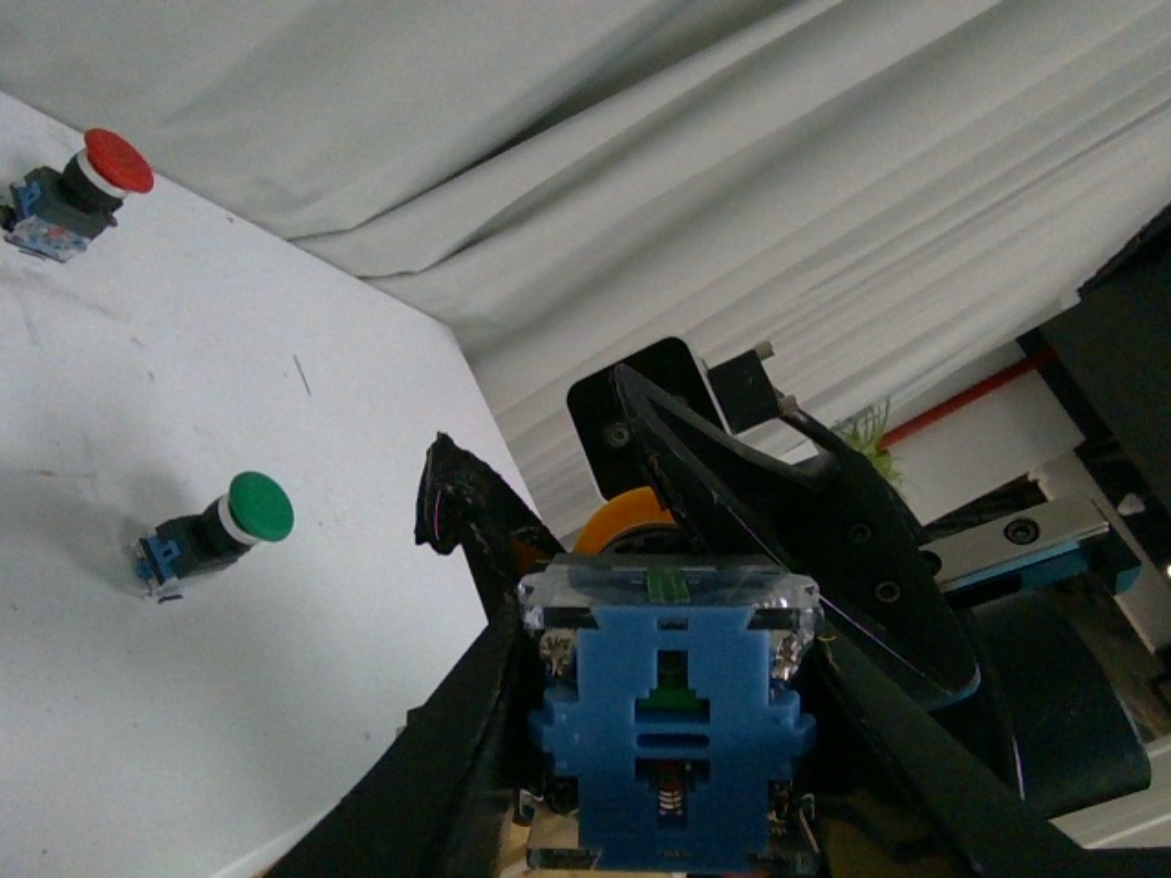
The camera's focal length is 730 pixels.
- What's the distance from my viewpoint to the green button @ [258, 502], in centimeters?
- 35.4 centimeters
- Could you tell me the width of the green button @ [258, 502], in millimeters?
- 37 millimeters
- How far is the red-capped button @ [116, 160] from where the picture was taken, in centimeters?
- 38.7 centimeters
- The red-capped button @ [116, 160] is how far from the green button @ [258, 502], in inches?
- 8.1 inches
